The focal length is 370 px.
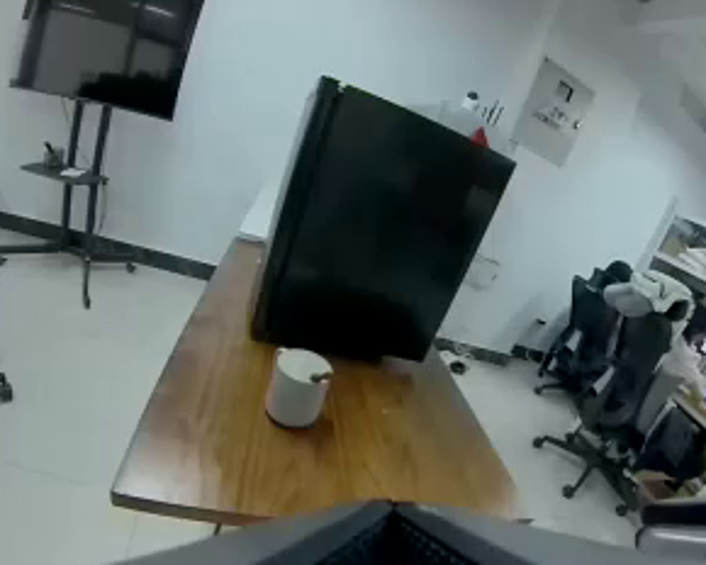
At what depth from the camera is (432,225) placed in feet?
2.17

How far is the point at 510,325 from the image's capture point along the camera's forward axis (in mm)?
2679

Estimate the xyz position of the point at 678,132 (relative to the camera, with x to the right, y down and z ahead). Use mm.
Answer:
(2695, -1353, 2383)

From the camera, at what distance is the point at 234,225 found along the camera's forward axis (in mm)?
2327

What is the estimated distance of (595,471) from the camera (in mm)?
1805

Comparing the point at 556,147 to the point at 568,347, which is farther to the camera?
the point at 568,347

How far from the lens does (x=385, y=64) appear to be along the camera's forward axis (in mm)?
2037

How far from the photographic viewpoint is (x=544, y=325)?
276.9cm

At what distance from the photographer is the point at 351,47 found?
198.6cm

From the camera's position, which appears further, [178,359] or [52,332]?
[52,332]

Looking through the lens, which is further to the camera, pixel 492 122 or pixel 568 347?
pixel 568 347

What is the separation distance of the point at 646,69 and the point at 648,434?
2.57 metres

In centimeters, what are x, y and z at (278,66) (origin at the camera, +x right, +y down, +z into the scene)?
(-43.4, -124.9, 199.4)

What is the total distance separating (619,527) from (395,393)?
5.994 ft

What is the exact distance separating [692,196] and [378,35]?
3136 mm

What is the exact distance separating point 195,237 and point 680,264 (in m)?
3.81

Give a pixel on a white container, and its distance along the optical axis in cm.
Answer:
[298,390], 48.4 cm

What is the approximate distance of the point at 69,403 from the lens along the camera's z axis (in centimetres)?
116.5
